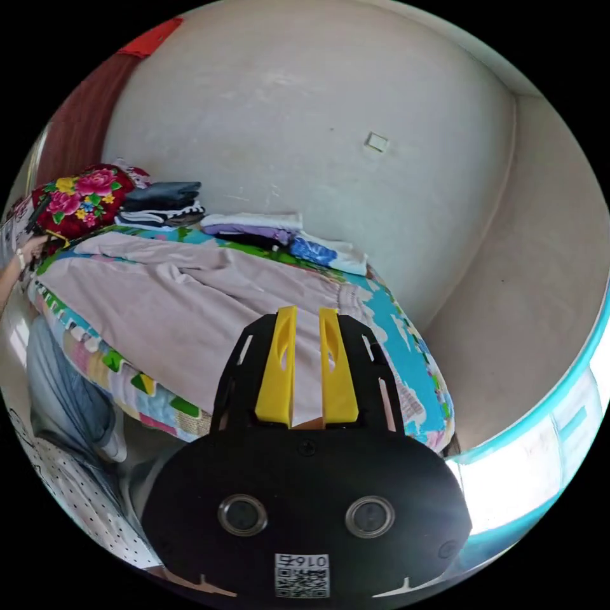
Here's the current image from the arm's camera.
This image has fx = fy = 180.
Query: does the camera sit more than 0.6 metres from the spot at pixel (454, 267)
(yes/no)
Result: yes
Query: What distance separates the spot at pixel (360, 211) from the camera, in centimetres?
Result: 120.5 centimetres
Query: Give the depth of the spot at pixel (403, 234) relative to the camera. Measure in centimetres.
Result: 129.4 centimetres
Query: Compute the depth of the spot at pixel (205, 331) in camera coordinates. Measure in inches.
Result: 15.0 inches
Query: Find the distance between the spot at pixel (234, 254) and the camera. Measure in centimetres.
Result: 71.0 centimetres
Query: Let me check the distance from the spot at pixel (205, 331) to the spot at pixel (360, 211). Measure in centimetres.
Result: 131.8 centimetres
